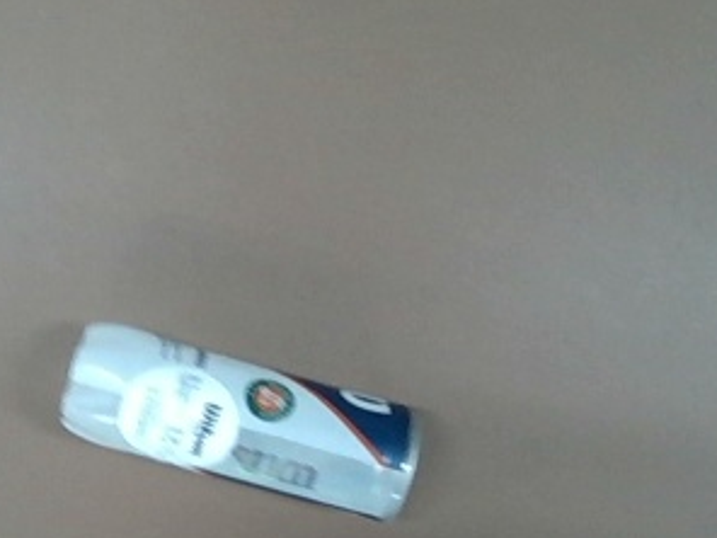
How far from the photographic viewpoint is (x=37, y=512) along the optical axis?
59.4 centimetres

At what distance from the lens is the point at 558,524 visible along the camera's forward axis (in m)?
0.657

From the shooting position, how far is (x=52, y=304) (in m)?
0.598

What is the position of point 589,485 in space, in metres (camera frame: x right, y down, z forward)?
(0.156, 0.149, 0.662)

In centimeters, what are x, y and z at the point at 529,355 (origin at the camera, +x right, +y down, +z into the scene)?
(11.2, 5.9, 65.5)

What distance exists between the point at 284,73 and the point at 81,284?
0.192 metres

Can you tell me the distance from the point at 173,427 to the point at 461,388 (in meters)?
0.205

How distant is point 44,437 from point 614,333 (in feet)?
1.277

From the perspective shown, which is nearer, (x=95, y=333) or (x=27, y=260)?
(x=95, y=333)

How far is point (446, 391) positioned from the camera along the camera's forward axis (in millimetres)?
645

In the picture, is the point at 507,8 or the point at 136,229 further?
the point at 507,8

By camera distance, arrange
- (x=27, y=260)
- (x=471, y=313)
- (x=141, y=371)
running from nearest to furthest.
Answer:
1. (x=141, y=371)
2. (x=27, y=260)
3. (x=471, y=313)

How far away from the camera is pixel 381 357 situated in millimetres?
637

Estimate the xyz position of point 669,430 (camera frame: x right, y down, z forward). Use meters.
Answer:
(0.209, 0.112, 0.672)

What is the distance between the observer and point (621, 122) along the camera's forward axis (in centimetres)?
66.6

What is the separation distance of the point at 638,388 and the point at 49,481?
403 mm

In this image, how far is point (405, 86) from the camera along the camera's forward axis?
2.103 ft

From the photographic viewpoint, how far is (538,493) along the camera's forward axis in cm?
65.5

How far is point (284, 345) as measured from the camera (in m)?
0.626

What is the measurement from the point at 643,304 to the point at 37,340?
407 millimetres

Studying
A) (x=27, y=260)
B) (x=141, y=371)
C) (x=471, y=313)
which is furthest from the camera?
(x=471, y=313)

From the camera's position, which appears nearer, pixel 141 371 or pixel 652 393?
pixel 141 371

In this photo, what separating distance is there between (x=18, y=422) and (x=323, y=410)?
8.08 inches
